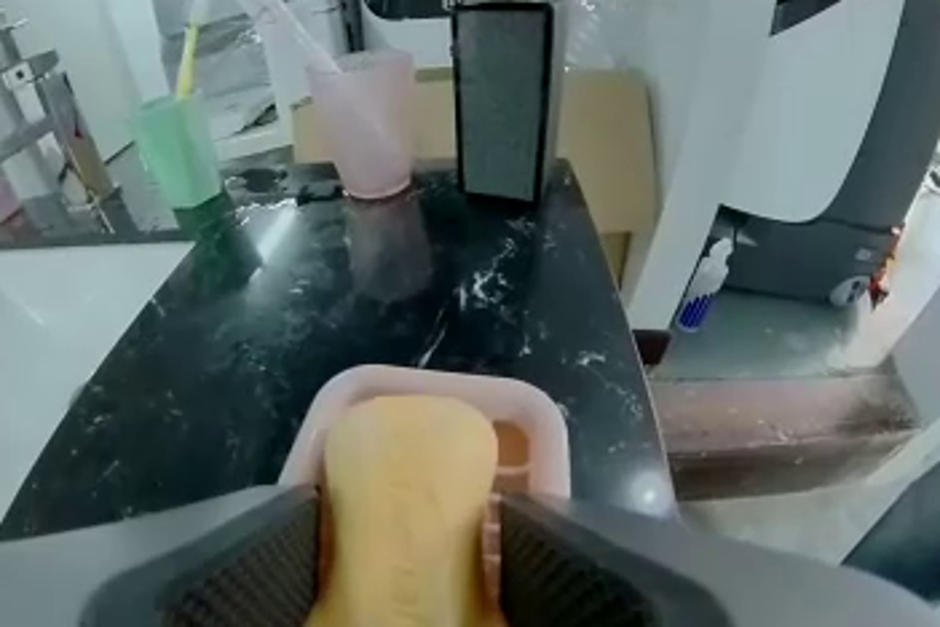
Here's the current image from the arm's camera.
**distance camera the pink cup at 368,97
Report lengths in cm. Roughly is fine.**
26 centimeters

